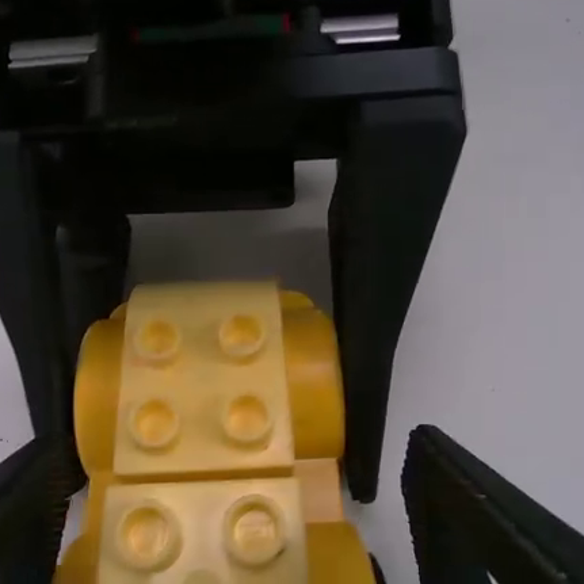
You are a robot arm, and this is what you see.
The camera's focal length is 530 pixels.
Right now, the yellow block at (210, 533) is 1.4 cm from the gripper tips.
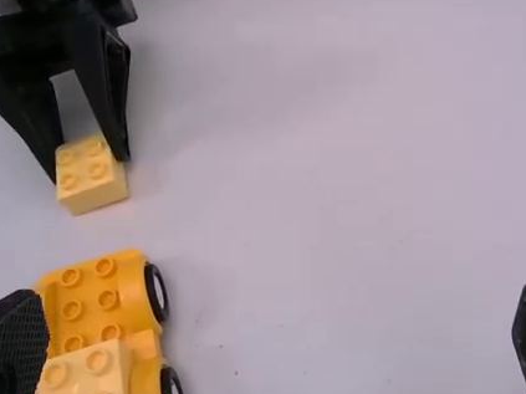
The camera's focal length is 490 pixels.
Right now, the yellow plastic block at (90, 179) is 19.6 cm from the gripper tips.
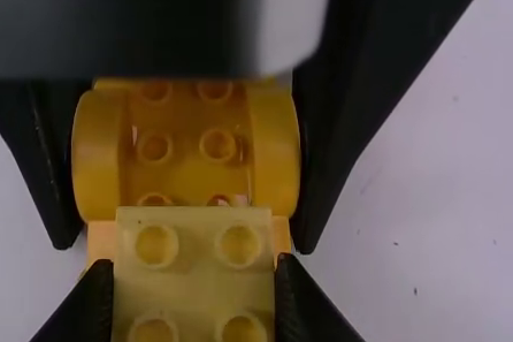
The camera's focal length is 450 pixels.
Right now, the yellow plastic block at (193, 268) is 0.7 cm from the gripper tips.
